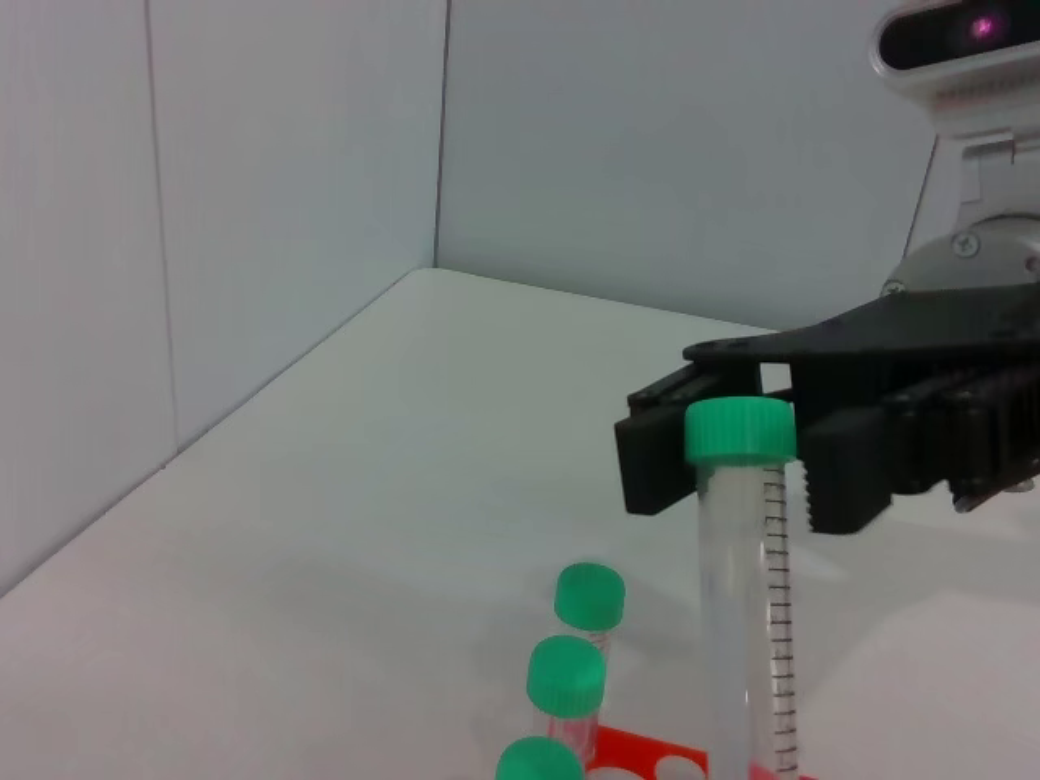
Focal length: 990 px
Q1. Report the depth value at the green screw cap at (569,667). [mm] Roughly is fine.
A1. Roughly 264 millimeters

Q2. In the actual world, the green screw cap at (569,667) is how far from the test tube at (590,589) in mm? Roughly is fine.
A2. Roughly 36 millimeters

Q3. Quick one: depth of the test tube at (590,589) in mm? Roughly is fine.
A3. Roughly 296 millimeters

Q4. Any idea how wide the green screw cap at (569,667) is in mm? Roughly is fine.
A4. Roughly 20 millimeters

